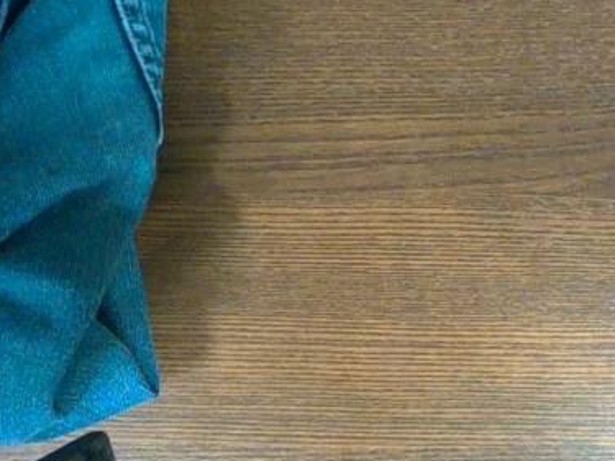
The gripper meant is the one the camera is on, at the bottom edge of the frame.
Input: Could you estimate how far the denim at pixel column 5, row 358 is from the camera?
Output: 15.4 cm
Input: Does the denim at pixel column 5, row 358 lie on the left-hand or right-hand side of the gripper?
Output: Left
